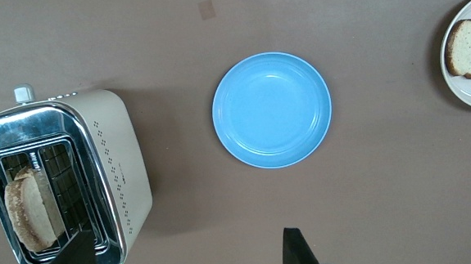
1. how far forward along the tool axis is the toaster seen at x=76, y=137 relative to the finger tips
roughly 22.7 cm
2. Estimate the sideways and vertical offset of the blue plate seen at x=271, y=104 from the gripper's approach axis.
11.3 cm right; 4.9 cm up
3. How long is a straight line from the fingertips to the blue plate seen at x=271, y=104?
roughly 40.9 cm
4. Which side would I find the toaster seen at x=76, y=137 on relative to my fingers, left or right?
left
